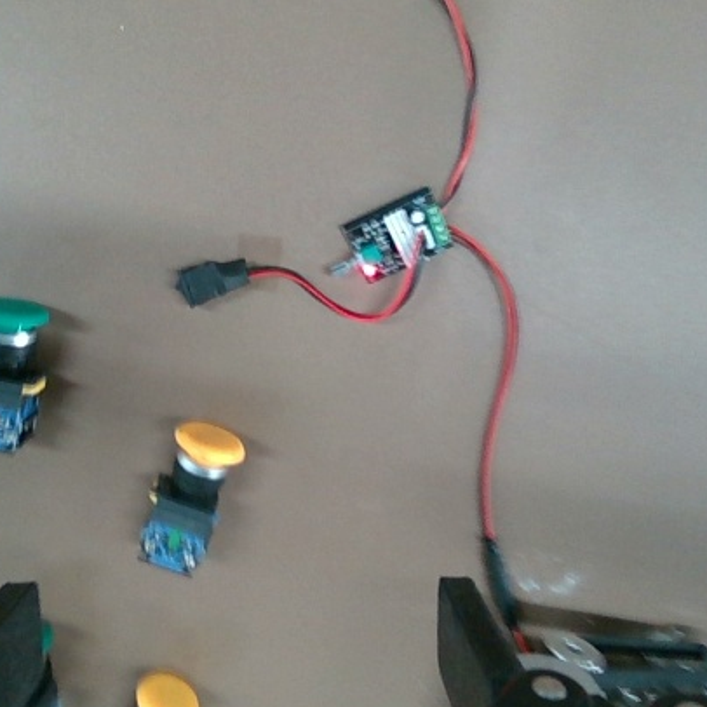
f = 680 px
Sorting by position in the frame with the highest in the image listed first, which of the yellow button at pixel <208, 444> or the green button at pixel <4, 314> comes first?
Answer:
the green button
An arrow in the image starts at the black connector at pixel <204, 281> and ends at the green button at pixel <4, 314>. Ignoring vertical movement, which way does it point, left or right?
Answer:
left
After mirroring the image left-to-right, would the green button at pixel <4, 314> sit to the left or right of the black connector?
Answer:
right
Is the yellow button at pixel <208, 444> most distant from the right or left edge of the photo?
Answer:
right
